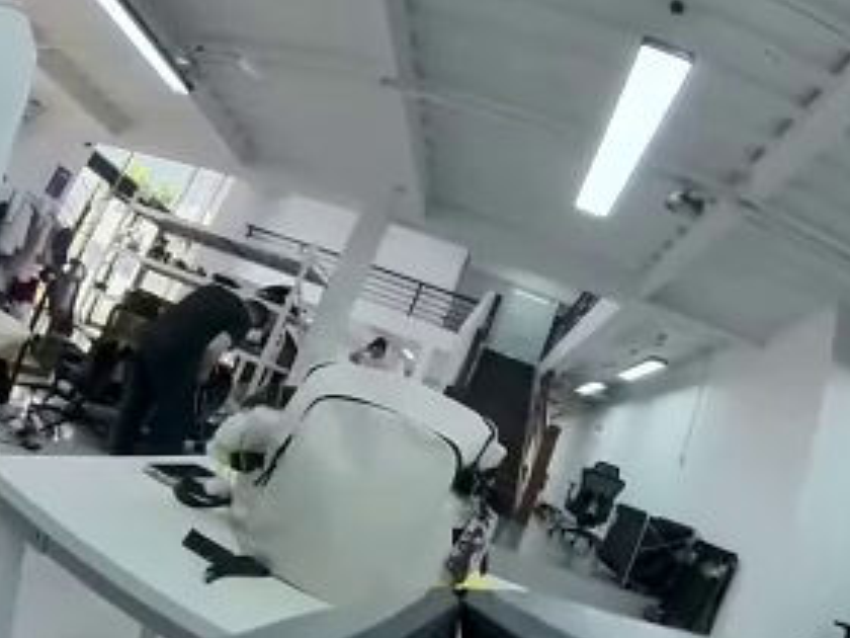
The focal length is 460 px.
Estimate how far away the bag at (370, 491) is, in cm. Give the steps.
Actual size ~ 27.6 cm
Endpoints: (273, 445), (457, 532)
Size in the image = sqrt((457 - 273)**2 + (532 - 445)**2) = 204 px
Depth = focal length * actual size / size in the image = 460 * 27.6 / 204 = 62.2 cm
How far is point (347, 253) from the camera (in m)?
3.804
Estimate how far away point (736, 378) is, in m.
3.883
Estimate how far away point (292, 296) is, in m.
3.242
